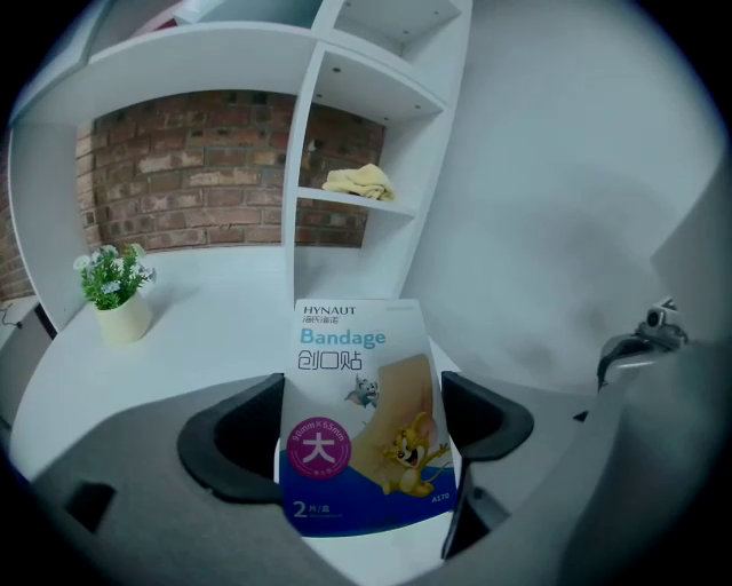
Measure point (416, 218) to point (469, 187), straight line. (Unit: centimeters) 39.4 cm
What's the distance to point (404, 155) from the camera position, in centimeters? 37.4 cm
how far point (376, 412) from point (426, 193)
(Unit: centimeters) 40.8 cm
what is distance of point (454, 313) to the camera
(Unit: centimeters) 67.0 cm
